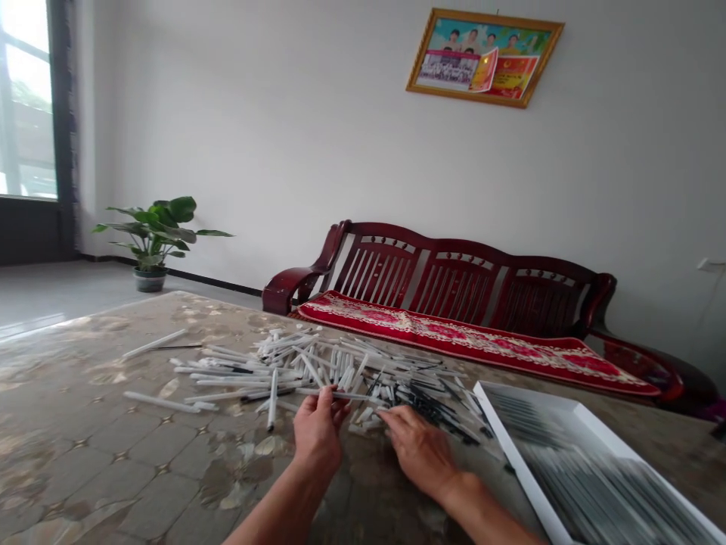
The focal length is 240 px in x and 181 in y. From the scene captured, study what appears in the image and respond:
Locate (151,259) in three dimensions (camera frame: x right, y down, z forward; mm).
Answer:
(-1235, -102, 1446)

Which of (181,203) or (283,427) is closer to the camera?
(283,427)

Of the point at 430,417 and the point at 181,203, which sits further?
the point at 181,203

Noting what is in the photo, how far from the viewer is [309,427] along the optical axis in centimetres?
32.6

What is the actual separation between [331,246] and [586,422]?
1.380 meters

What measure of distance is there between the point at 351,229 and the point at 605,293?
1.624 metres

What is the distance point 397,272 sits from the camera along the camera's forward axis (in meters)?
1.491

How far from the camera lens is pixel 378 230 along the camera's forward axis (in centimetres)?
150.7

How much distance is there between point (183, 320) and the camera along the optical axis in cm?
63.7

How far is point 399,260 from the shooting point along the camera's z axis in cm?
149.7

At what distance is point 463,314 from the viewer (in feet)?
4.759

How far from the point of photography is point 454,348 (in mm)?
983

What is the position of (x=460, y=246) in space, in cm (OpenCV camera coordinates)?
(61.4, -21.4, 146.1)

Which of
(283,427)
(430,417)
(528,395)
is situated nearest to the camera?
(283,427)

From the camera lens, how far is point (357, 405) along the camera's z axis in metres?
0.459

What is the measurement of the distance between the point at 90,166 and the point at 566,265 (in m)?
3.348

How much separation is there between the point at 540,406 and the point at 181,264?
213.2cm

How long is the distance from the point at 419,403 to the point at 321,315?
0.662m

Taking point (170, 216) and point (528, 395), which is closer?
point (528, 395)

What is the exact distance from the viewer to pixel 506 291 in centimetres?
145.5

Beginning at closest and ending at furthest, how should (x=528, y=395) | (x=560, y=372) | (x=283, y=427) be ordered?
(x=283, y=427), (x=528, y=395), (x=560, y=372)

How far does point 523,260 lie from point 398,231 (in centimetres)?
81.6

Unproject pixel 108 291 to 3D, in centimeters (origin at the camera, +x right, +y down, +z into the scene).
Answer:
(-175.2, 17.2, 172.9)
